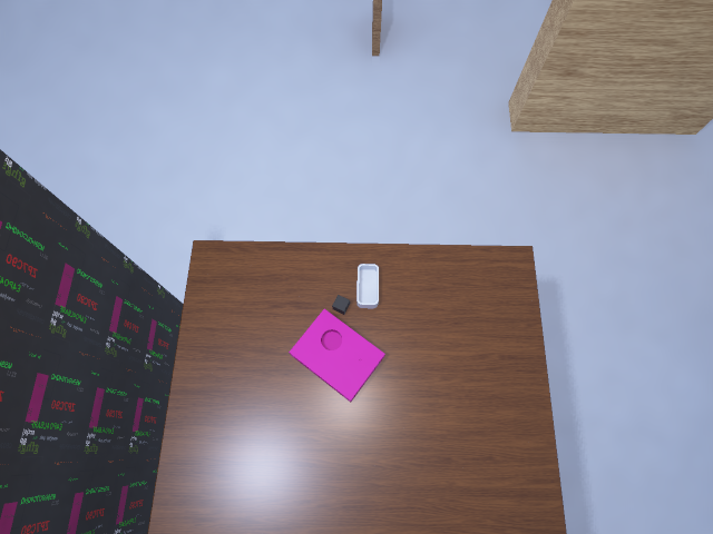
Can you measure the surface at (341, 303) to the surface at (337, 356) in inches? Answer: 4.2 inches.
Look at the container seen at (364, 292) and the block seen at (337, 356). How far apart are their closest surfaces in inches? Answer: 2.0 inches.
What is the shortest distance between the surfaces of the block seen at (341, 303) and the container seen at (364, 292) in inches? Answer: 0.5 inches.
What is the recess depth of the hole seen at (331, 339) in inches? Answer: 0.7 inches.
